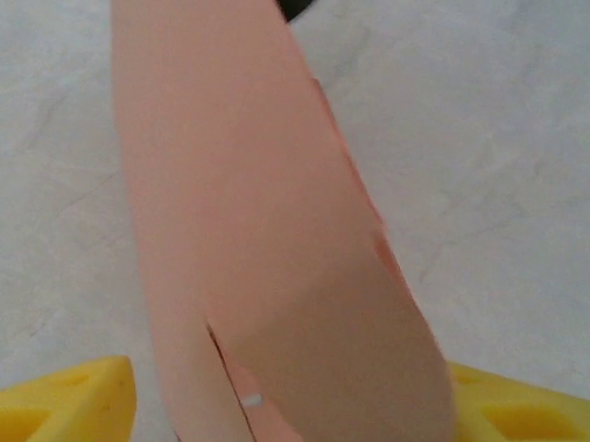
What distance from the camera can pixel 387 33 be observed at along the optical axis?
33.7cm

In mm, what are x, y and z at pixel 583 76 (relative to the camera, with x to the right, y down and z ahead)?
(215, -108, 353)

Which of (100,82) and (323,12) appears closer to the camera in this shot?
(100,82)

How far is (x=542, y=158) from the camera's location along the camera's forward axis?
0.305 m

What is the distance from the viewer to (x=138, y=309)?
212mm

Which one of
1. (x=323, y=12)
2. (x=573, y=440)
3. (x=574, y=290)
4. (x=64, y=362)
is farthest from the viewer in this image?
(x=323, y=12)

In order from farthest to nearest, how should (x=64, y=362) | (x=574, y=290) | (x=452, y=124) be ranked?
(x=452, y=124), (x=574, y=290), (x=64, y=362)

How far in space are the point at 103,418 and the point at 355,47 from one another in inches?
11.88

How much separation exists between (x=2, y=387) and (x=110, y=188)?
106 millimetres

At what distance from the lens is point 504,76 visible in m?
0.337

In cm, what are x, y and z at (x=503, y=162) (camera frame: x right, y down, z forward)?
(13.1, -3.7, 29.8)

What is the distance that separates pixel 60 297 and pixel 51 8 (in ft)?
0.667

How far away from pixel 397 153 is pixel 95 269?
0.609ft

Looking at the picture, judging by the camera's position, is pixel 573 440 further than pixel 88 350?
No

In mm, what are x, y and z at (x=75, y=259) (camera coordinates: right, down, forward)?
(-108, 19, 217)

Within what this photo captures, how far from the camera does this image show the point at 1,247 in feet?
0.695

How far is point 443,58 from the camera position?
33.4 centimetres

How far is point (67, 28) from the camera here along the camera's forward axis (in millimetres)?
284

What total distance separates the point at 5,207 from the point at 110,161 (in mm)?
58

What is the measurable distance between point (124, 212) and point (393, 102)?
185 mm

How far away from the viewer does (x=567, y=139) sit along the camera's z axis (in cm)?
31.8

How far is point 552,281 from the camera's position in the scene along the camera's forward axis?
10.33 inches

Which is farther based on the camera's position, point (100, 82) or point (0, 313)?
point (100, 82)
